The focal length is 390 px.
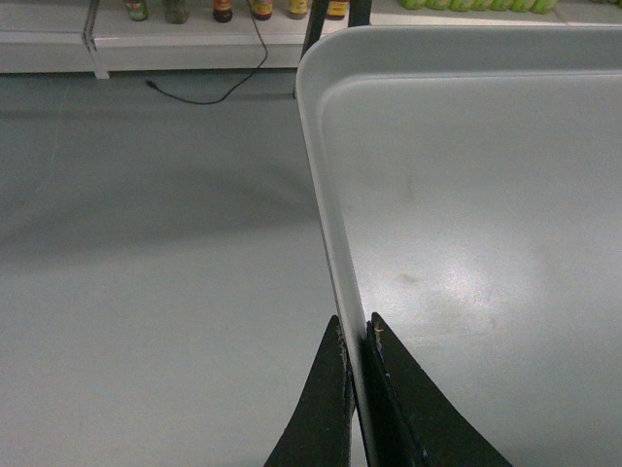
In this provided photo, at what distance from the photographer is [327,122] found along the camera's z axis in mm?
137

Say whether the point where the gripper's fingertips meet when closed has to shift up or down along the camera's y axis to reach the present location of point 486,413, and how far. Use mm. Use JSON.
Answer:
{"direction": "down", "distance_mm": 22}

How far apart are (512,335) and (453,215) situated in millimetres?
40

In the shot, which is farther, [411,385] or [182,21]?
[182,21]

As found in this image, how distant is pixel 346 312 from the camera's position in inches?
3.50

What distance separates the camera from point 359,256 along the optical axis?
113 millimetres

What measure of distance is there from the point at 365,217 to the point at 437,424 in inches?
2.66

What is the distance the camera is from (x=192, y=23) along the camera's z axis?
1.320m

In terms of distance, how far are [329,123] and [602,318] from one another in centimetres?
10.4

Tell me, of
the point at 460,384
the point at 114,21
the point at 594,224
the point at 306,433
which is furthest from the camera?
the point at 114,21

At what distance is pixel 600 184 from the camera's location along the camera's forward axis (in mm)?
138

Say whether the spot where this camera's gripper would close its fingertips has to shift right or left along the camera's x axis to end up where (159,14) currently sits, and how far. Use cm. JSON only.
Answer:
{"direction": "left", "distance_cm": 53.9}

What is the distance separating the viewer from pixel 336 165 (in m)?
0.129

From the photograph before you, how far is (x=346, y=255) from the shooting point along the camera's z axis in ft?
0.362

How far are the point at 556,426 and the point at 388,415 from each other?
0.211 ft

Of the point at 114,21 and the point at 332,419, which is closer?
the point at 332,419

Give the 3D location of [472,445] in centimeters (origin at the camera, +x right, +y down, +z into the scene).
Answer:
(2.5, 3.2, 6.0)

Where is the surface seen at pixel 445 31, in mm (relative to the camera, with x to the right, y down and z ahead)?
(56, -90, 167)

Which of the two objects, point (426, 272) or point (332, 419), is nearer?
point (332, 419)

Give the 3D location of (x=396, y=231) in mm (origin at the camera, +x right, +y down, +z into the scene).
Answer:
(24, -3, 118)

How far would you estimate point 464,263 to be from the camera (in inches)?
4.49

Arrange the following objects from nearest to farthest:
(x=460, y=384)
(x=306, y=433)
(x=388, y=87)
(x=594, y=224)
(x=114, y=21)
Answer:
1. (x=306, y=433)
2. (x=460, y=384)
3. (x=594, y=224)
4. (x=388, y=87)
5. (x=114, y=21)

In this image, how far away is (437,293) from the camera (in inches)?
4.26

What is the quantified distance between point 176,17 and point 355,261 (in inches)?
57.84

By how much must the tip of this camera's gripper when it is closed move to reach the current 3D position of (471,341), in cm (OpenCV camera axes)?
(3.2, 0.4, 0.2)

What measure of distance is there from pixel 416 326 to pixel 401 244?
0.082ft

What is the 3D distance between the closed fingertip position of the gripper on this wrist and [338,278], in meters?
0.013
